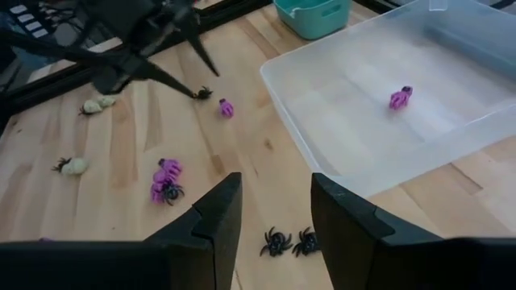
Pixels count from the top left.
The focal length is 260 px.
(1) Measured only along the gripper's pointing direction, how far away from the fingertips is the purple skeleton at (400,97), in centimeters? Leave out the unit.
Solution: 20.5
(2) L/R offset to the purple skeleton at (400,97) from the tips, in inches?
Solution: 6.1 to the right
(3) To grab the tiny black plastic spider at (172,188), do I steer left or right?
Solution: left
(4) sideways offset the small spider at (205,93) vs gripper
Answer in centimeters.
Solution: 9.0 to the left
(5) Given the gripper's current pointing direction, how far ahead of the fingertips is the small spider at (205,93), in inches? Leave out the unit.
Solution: 12.6
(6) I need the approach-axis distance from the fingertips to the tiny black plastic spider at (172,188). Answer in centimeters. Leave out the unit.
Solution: 16.9
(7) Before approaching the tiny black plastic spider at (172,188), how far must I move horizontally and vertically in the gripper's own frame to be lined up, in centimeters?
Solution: 10.6 to the left / 9.8 down
